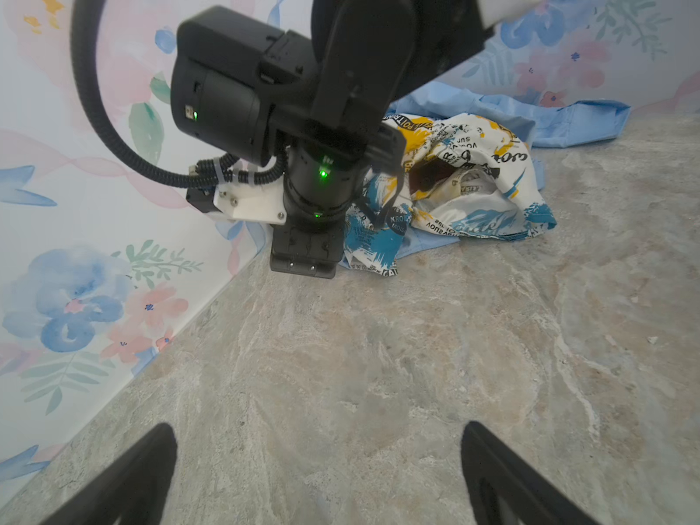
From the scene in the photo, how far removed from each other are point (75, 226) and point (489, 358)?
547 millimetres

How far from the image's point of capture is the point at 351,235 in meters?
0.42

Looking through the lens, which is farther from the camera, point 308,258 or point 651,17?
point 651,17

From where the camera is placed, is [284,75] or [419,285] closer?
[284,75]

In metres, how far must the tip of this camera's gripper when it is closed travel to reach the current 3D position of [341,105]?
0.13

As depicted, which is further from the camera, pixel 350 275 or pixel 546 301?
pixel 350 275

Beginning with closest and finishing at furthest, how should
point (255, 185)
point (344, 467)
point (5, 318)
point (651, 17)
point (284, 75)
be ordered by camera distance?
1. point (284, 75)
2. point (255, 185)
3. point (344, 467)
4. point (5, 318)
5. point (651, 17)

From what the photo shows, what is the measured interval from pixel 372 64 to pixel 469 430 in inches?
5.20

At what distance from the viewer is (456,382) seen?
0.32 metres

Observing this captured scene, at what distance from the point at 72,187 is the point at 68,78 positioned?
12.3 centimetres

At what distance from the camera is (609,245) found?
37.8 cm

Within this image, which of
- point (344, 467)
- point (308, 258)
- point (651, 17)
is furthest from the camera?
point (651, 17)

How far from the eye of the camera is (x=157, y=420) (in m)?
0.39

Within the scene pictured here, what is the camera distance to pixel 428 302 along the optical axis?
0.39m

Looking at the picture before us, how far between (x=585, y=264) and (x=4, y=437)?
2.615 ft

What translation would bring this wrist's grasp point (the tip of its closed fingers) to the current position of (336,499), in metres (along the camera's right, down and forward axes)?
(-0.003, 0.161, 0.188)

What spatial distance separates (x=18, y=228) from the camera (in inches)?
12.86

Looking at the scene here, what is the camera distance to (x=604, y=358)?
304 millimetres

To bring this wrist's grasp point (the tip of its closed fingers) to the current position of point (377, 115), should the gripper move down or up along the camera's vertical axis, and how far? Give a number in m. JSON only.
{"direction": "up", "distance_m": 0.116}

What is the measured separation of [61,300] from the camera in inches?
14.81

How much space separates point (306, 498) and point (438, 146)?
42.1cm

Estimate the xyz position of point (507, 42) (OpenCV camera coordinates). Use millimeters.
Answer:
(297, -395, 607)

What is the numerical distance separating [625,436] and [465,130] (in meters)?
0.33

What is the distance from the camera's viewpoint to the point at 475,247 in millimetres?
429

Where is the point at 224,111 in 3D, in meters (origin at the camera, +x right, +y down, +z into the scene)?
(-0.069, -0.077, 0.154)

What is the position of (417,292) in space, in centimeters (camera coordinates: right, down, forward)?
(8.8, 3.8, 40.9)

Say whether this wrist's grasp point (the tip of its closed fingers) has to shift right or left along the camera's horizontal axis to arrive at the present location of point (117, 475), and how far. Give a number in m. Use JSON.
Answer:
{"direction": "left", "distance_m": 0.045}
